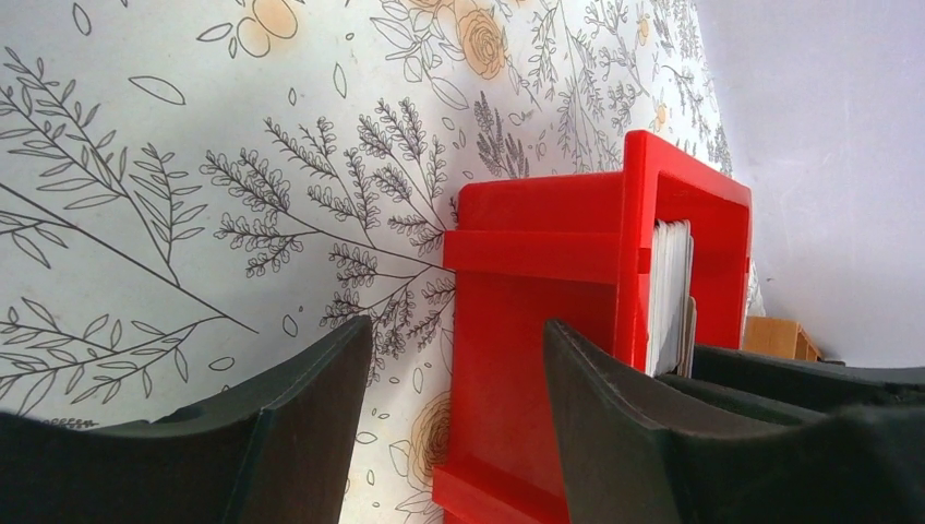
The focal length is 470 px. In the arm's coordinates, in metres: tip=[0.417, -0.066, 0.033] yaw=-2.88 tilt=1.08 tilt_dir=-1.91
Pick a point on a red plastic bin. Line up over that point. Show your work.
Red plastic bin: at (548, 251)
Going straight down, the gripper lands at: (402, 316)
Error right in the image ≈ 0.019 m
Error up in the image ≈ 0.023 m
Image right, in the arm's axes = (cos(yaw), sin(yaw)) = (cos(-2.88), sin(-2.88)) = (-0.966, -0.259)
Image up, in the arm's axes = (-sin(yaw), cos(yaw)) = (0.259, -0.966)
Move = error right × image right + error up × image up = 0.019 × (-0.966, -0.259) + 0.023 × (0.259, -0.966) = (-0.012, -0.027) m
New position = tip + move = (0.417, -0.066) + (-0.012, -0.027) = (0.405, -0.093) m
Distance to move = √((-0.012)² + (-0.027)²) = 0.030 m
Lined up before moving (within 0.02 m)? 0.030 ≥ 0.02, so no
